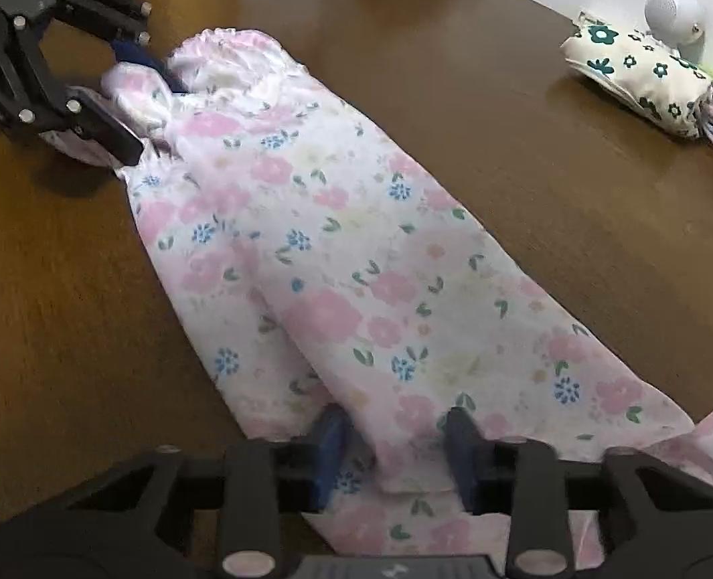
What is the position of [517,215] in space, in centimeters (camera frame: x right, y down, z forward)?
(9.0, -4.2, 26.9)

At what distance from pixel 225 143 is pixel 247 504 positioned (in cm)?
21.1

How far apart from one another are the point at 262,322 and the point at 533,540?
0.141 metres

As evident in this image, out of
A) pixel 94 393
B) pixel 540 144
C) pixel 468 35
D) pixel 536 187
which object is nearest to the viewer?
pixel 94 393

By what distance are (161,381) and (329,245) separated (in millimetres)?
83

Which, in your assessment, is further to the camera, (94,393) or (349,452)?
(94,393)

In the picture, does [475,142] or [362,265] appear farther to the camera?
[475,142]

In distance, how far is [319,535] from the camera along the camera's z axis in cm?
13.5

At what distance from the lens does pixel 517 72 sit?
42.3cm

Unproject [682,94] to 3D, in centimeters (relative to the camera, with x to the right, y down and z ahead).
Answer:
(28.1, -17.6, 34.9)

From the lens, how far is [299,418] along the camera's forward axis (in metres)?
0.155

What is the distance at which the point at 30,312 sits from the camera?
0.617ft

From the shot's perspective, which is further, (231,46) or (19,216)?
(231,46)

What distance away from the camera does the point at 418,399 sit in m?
0.151

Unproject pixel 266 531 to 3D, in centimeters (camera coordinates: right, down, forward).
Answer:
(-1.3, 3.4, 6.4)

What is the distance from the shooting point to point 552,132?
1.139 ft

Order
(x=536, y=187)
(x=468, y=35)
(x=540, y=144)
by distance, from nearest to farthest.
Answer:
(x=536, y=187)
(x=540, y=144)
(x=468, y=35)

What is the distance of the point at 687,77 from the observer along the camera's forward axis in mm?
347

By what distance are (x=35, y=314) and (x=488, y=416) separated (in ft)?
0.618

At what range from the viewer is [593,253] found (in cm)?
25.6

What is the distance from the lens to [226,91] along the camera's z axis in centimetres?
28.0

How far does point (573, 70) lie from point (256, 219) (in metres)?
0.423

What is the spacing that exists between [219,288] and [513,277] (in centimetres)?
11.5
